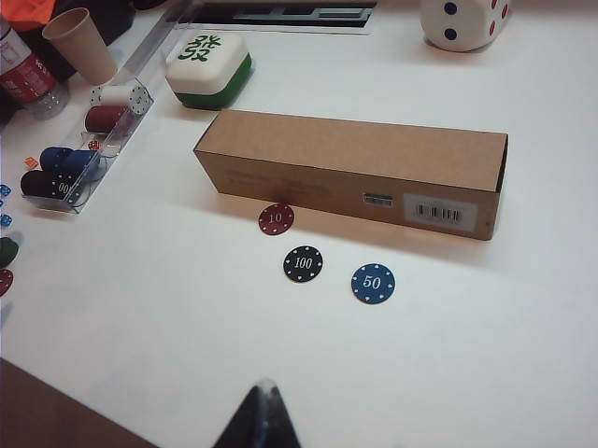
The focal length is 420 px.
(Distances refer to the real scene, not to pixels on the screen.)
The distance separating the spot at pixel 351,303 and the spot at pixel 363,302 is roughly 1.1cm.
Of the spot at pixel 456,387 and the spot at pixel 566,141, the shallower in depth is the spot at pixel 456,387.
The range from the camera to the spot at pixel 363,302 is 37.0cm.
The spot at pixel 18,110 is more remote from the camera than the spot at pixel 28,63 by 10.0cm.
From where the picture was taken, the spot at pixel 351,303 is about 37.2cm away.
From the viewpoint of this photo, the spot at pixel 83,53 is 64.3cm away.
